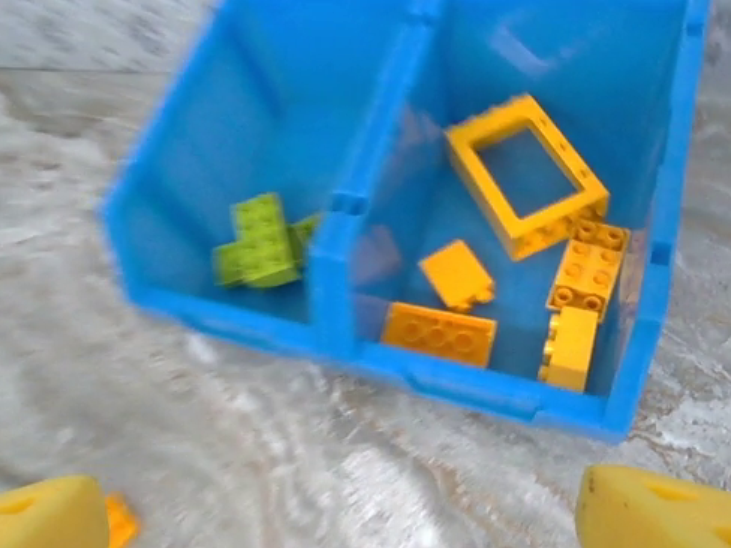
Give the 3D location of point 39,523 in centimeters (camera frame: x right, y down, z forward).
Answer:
(-4.2, 3.2, 7.3)

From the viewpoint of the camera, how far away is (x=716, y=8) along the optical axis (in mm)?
378

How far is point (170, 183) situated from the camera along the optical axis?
15.04 inches

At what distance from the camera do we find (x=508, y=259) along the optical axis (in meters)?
0.390

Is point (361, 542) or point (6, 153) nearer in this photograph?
point (361, 542)

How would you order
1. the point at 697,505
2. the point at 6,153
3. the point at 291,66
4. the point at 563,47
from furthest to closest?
the point at 6,153 > the point at 291,66 > the point at 563,47 > the point at 697,505

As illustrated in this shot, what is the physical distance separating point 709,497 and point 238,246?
14.74 inches

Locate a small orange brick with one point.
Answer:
(117, 521)

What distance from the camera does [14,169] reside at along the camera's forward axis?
0.547 meters

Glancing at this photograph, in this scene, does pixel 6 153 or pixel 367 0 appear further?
pixel 6 153

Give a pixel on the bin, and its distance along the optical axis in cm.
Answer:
(226, 111), 42.4 cm

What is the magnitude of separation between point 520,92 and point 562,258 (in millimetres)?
123

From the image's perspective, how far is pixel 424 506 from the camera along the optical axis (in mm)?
335

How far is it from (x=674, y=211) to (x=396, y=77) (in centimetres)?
16.4

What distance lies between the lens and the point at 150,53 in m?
0.563

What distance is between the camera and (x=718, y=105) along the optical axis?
41.4 cm

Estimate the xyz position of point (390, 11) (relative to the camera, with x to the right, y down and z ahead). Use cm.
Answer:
(1.6, -17.3, 38.5)

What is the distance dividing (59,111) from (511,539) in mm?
557

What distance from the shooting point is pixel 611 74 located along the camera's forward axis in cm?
37.8
